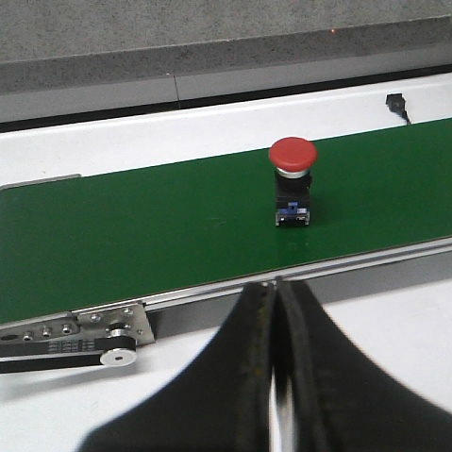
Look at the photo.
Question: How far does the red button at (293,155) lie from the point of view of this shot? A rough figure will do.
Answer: Estimated at 35 centimeters.

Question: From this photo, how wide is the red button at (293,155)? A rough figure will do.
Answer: Maybe 4 centimeters.

